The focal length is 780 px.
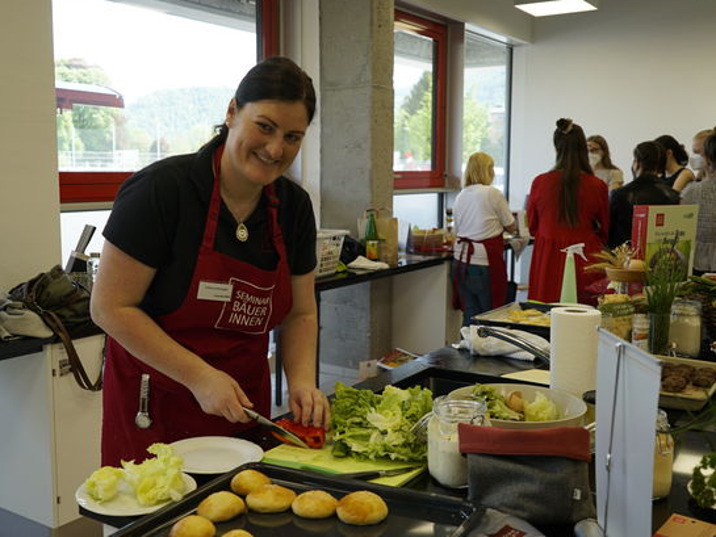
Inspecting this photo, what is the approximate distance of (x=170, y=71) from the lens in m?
4.46

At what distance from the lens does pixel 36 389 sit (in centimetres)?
280

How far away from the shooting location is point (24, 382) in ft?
9.27

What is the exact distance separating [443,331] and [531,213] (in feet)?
3.42

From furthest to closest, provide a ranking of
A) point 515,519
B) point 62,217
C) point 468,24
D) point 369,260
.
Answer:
point 468,24, point 369,260, point 62,217, point 515,519

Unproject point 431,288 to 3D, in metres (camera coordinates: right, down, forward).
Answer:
(0.51, 0.14, 5.51)

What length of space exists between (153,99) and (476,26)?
4045 mm

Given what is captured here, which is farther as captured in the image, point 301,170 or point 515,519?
point 301,170

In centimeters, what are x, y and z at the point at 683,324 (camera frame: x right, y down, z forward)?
(93, 16, 230)

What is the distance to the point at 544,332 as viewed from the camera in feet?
8.27

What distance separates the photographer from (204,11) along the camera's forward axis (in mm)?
4646

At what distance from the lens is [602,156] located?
656cm

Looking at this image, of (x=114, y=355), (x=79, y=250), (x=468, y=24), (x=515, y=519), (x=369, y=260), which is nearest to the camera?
(x=515, y=519)

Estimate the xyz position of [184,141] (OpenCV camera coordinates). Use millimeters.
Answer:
(-1047, -769, 4645)

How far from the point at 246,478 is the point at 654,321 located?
1.40 m

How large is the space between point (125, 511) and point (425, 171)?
6.26m

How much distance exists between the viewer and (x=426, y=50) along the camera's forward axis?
6.99m

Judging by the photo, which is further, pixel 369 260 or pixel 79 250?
pixel 369 260

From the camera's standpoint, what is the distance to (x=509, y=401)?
1532 millimetres

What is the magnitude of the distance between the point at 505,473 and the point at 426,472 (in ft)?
0.81

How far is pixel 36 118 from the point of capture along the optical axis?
119 inches

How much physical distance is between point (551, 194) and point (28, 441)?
332 centimetres

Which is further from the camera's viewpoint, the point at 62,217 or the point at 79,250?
the point at 62,217
